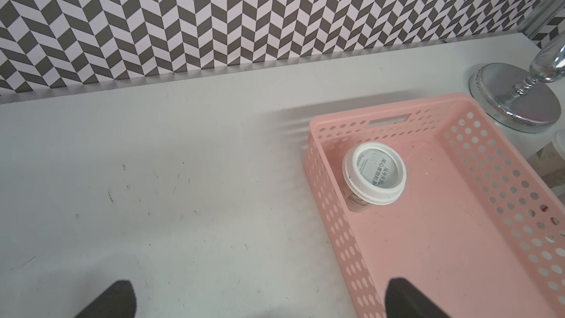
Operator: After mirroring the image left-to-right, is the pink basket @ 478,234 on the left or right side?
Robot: left
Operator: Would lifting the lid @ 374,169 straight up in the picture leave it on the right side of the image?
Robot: yes
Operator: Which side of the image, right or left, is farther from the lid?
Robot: left
